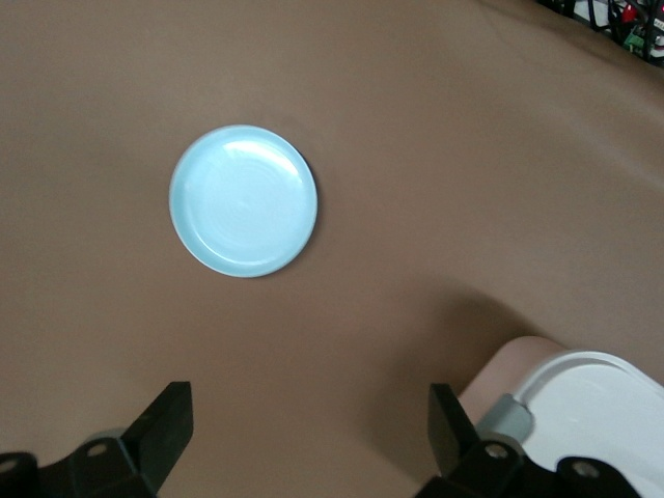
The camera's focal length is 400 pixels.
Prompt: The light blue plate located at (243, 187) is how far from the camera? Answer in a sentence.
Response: The light blue plate located at (243, 187) sits 50.6 centimeters from the camera.

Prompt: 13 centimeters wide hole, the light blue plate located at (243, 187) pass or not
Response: no

